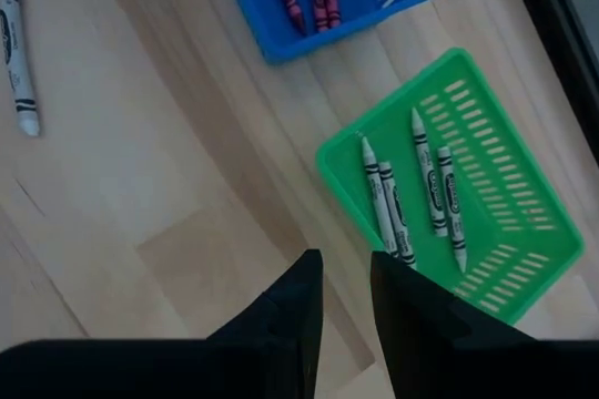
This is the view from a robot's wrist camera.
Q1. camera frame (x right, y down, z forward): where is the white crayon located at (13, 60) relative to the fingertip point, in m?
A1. (-0.174, -0.096, 0.085)

